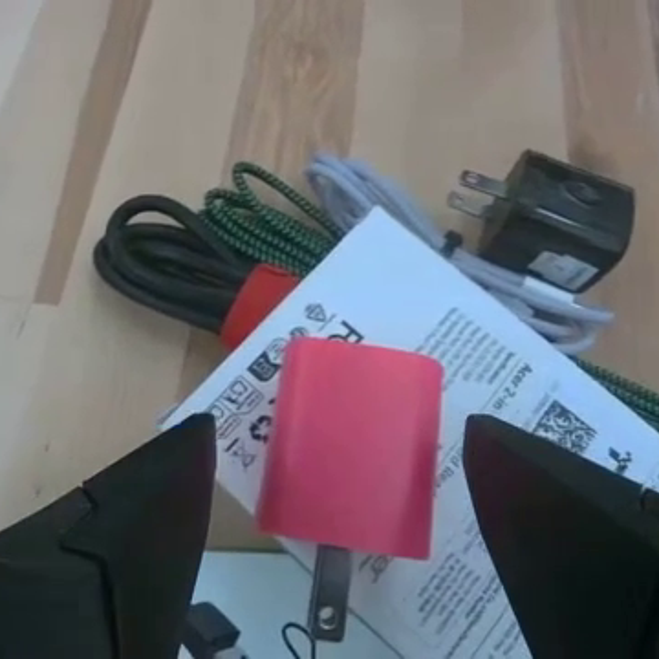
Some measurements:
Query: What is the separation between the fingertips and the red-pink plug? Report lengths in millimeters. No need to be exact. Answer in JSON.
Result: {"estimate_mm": 3}
